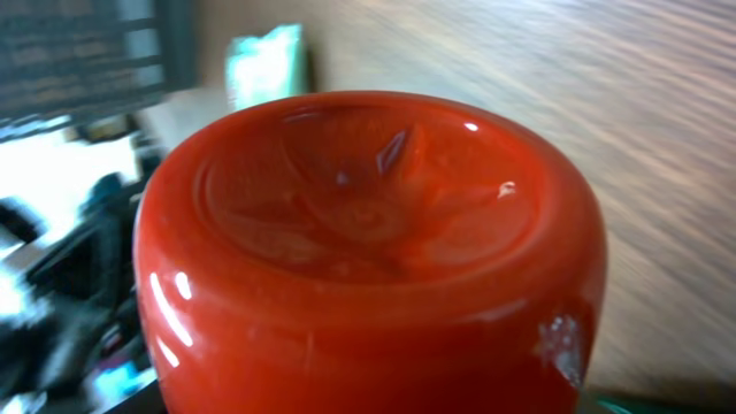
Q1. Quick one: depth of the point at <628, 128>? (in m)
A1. 0.123 m

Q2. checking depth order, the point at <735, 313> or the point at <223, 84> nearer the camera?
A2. the point at <735, 313>

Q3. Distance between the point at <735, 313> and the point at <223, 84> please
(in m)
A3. 0.405 m

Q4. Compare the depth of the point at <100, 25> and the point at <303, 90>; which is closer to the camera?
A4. the point at <303, 90>

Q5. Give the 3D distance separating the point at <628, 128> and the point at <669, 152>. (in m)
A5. 0.014 m

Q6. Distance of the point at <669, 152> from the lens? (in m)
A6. 0.116 m

